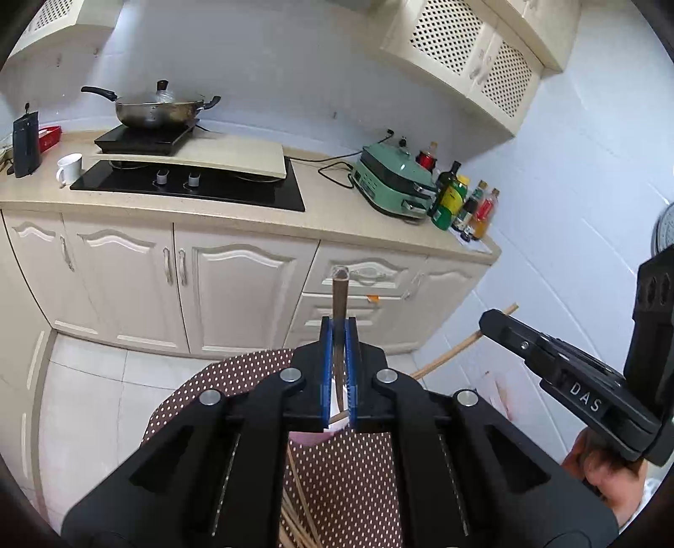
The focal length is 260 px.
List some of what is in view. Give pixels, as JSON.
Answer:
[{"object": "dark chopstick", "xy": [339, 295]}, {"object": "pink cup", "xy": [333, 424]}]

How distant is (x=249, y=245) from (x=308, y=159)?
593mm

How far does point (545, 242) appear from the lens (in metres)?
0.788

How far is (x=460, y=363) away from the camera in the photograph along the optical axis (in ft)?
3.682

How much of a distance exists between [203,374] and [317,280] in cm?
50.0

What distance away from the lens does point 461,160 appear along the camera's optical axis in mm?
1229

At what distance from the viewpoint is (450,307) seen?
3.870 feet

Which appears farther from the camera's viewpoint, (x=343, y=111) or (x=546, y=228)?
(x=343, y=111)

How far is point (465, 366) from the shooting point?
42.85 inches

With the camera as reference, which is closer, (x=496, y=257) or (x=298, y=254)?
(x=298, y=254)

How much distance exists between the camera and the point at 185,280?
68.2cm

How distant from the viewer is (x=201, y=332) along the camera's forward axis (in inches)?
33.75

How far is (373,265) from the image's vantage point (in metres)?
0.835

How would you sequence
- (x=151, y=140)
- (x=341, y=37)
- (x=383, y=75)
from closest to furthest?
1. (x=151, y=140)
2. (x=341, y=37)
3. (x=383, y=75)

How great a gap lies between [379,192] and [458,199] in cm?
33.9

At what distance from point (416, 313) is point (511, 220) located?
603 mm

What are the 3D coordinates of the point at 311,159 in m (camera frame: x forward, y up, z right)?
(1.089, 0.446, -0.118)

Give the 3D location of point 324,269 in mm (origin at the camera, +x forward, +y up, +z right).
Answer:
(791, -26, -43)
